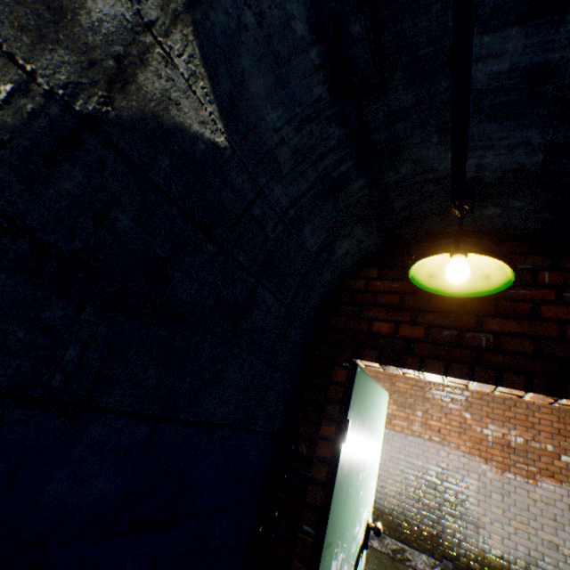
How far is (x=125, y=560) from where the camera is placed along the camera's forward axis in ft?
3.01

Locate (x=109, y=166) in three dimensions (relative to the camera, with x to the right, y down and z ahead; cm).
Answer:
(-50, -33, 81)

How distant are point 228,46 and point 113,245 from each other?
739 millimetres

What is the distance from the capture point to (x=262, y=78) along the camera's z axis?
103 centimetres

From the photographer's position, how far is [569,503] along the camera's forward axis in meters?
4.20

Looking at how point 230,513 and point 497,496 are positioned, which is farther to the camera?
point 497,496

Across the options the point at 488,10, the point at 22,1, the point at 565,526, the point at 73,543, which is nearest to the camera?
the point at 22,1

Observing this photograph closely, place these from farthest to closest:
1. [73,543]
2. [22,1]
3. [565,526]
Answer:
[565,526]
[73,543]
[22,1]

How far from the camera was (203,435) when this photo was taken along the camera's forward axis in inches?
46.4

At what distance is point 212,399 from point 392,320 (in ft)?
3.81

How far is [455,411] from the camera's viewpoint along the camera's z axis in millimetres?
5270

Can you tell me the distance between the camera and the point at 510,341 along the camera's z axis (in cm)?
145

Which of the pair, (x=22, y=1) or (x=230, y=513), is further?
(x=230, y=513)

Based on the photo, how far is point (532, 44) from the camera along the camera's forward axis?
95 centimetres

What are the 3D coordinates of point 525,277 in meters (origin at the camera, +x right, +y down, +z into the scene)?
(1.31, -0.04, 1.56)

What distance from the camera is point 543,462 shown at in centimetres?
450

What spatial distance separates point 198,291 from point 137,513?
2.52 feet

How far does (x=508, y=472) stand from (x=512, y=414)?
0.90 metres

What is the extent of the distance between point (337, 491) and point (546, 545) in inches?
199

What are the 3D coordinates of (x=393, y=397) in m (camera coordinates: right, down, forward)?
(2.22, 2.31, 5.84)

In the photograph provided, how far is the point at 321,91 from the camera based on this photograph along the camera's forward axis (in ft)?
3.74

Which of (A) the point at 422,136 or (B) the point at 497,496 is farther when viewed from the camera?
(B) the point at 497,496

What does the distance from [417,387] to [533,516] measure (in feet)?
7.50
